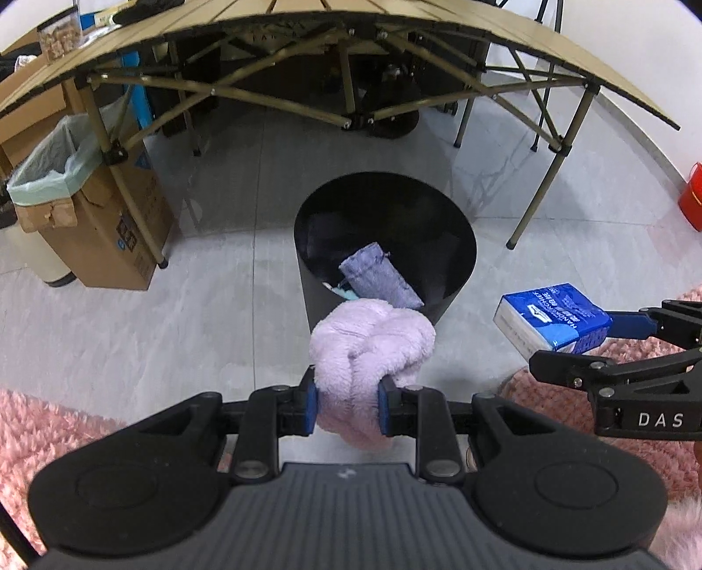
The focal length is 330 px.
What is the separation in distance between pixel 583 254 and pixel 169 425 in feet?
3.29

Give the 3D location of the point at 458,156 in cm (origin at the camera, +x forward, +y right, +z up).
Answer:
(92.2, 34.4, 43.0)

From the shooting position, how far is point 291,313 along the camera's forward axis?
0.61 metres

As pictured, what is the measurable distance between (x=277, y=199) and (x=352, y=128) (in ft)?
1.24

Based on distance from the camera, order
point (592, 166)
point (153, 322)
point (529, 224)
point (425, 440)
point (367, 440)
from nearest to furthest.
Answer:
1. point (425, 440)
2. point (367, 440)
3. point (153, 322)
4. point (529, 224)
5. point (592, 166)

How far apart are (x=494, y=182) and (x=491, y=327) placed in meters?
0.49

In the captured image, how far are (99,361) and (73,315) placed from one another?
0.543 ft

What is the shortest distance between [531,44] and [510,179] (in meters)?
0.69

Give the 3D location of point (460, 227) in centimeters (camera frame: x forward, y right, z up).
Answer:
(40.1, 14.5, 8.5)

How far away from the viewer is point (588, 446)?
5.5 cm

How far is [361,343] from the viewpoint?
14.3cm

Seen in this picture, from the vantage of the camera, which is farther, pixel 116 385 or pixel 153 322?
pixel 153 322

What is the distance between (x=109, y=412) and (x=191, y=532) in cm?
63.9

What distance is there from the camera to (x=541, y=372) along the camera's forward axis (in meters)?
0.16

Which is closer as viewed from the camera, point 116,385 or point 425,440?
point 425,440

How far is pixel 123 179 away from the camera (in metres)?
0.44

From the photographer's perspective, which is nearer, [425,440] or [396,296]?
[425,440]

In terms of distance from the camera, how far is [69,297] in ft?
1.94

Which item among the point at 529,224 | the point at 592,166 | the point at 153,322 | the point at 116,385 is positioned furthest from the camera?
the point at 592,166

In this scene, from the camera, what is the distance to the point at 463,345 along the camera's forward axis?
59.9cm

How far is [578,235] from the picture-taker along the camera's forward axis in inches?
31.27

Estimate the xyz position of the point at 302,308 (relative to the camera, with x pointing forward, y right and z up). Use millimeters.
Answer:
(622, -86, -27)

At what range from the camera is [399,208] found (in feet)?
1.56
